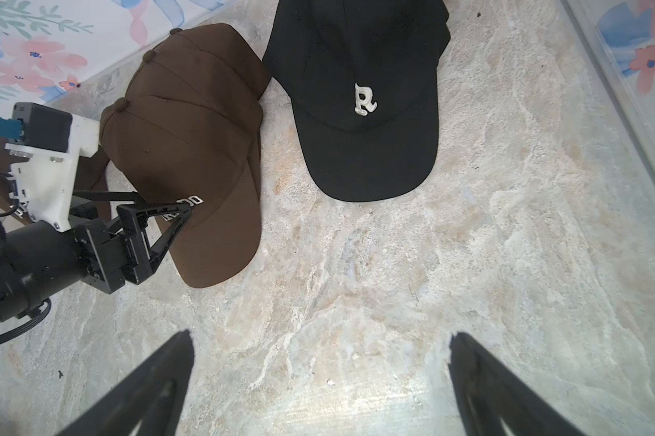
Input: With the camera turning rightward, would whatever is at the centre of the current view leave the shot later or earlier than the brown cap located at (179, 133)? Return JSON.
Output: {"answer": "later"}
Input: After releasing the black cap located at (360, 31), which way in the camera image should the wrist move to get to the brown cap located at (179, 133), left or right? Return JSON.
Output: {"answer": "left"}
